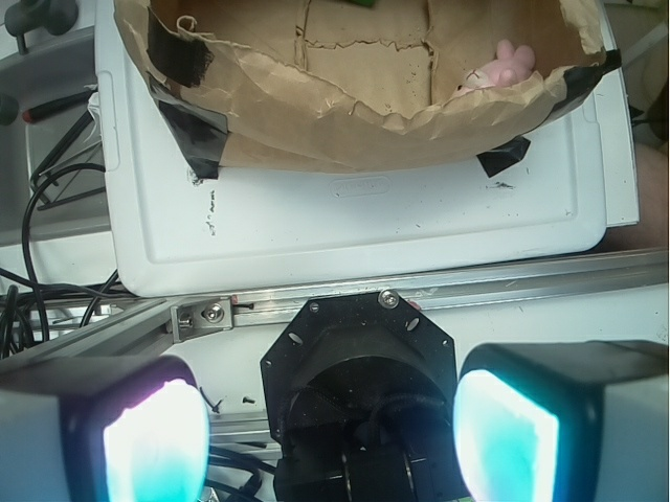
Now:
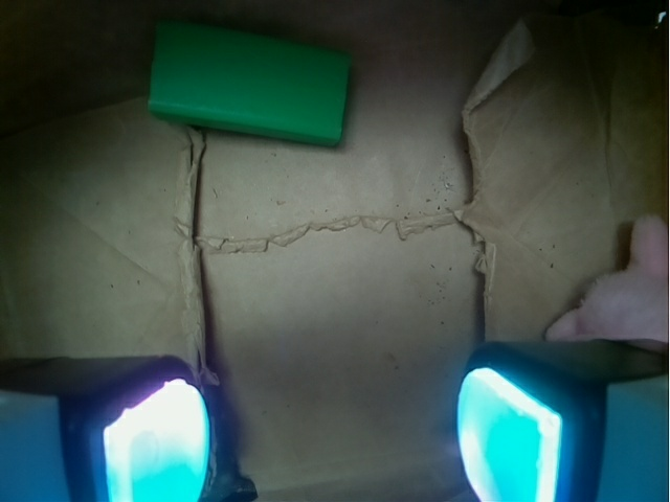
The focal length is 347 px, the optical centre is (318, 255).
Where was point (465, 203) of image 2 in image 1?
[426, 38]
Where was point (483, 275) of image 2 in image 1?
[431, 70]
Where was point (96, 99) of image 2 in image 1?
out of view
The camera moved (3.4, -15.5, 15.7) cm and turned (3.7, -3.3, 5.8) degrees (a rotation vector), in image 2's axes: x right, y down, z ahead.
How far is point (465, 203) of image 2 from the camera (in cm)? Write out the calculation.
In image 1: (426, 38)
Lens distortion: too large to triangulate
Estimated depth ≈ 13.0 cm
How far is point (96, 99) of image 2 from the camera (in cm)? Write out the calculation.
In image 1: out of view, so can't triangulate
Estimated depth ≈ 13.4 cm
